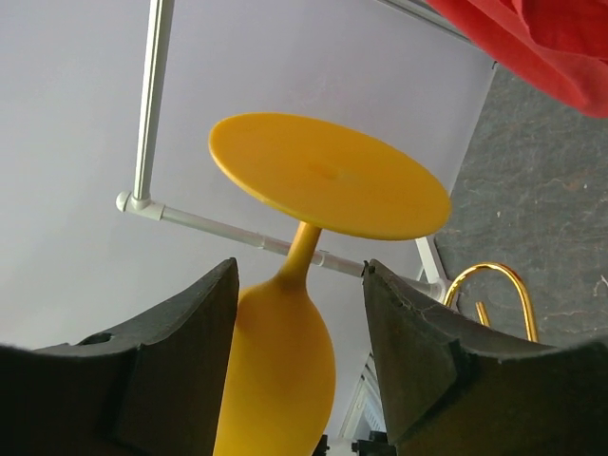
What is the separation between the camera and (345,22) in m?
0.715

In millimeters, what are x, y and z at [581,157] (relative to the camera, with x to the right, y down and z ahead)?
(375, -97, 494)

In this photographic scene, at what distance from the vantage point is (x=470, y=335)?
76mm

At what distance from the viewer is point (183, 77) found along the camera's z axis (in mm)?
681

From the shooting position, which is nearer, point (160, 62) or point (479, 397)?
point (479, 397)

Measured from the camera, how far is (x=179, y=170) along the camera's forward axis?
0.716 metres

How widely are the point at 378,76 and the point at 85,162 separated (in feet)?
1.945

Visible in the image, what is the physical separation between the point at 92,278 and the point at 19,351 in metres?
0.799

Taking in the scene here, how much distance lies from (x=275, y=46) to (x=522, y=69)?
1.516 ft

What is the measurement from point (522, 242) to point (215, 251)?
0.551 meters

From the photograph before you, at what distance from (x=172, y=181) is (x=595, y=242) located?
67.6 cm

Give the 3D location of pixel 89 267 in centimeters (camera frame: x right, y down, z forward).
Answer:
(-42.3, 7.5, 72.7)

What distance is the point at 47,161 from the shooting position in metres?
0.672

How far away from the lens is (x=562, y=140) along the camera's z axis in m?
0.531

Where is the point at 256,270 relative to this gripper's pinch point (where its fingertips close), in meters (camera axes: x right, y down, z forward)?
(-0.097, 0.070, 0.633)

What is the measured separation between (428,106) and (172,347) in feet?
2.682

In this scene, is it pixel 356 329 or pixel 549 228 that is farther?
pixel 356 329

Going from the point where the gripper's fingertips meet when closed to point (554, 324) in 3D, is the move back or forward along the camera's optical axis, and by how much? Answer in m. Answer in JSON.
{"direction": "forward", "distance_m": 0.319}

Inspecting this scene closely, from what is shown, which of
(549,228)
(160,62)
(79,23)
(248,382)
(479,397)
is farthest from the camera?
(79,23)

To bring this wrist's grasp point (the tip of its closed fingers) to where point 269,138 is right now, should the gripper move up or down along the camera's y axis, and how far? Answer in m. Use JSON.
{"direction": "up", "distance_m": 0.046}

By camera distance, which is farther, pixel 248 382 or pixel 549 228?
pixel 549 228

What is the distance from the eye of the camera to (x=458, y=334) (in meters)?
0.077

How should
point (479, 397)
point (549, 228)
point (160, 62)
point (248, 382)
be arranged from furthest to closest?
point (549, 228)
point (160, 62)
point (248, 382)
point (479, 397)

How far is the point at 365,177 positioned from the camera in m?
0.119

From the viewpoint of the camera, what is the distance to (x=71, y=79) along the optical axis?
0.649 m

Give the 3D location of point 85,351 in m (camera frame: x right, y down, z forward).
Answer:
(-0.036, 0.020, 0.060)

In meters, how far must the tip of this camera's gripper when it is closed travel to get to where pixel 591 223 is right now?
0.475
